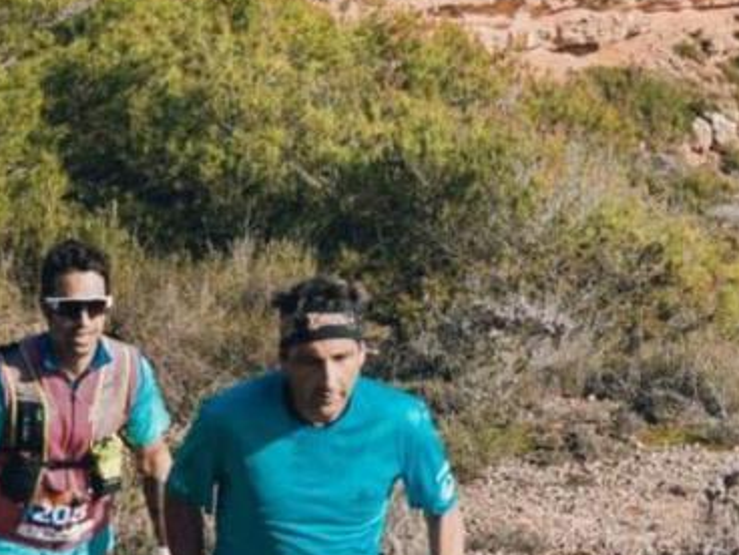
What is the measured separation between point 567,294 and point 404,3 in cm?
1333

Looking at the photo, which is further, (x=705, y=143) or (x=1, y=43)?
(x=705, y=143)

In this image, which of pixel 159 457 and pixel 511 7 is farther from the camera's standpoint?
pixel 511 7

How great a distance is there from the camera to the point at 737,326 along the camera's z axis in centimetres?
1543

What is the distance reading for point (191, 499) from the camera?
188 inches

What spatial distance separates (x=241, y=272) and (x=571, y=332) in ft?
8.61

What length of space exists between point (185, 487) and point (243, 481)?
236mm

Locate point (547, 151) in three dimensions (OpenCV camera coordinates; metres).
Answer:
(1.64, -1.15, 16.39)

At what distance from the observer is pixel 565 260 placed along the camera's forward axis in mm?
14822

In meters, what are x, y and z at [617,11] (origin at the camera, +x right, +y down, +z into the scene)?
(4.21, -4.50, 30.27)

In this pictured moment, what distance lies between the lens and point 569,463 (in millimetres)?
12069

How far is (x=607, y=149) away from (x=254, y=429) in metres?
16.5

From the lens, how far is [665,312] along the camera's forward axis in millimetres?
14930

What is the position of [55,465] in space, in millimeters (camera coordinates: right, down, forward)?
(-920, 551, 5192)

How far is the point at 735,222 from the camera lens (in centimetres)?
2281

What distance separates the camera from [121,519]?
741cm

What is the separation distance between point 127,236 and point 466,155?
114 inches

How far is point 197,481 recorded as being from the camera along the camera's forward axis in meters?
4.74

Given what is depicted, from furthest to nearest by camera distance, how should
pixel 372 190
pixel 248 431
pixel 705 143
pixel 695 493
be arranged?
pixel 705 143
pixel 372 190
pixel 695 493
pixel 248 431

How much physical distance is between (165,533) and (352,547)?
581 mm

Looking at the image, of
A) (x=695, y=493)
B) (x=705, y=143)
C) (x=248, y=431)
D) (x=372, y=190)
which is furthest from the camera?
(x=705, y=143)

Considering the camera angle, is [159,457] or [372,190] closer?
[159,457]

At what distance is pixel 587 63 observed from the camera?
29.0 meters
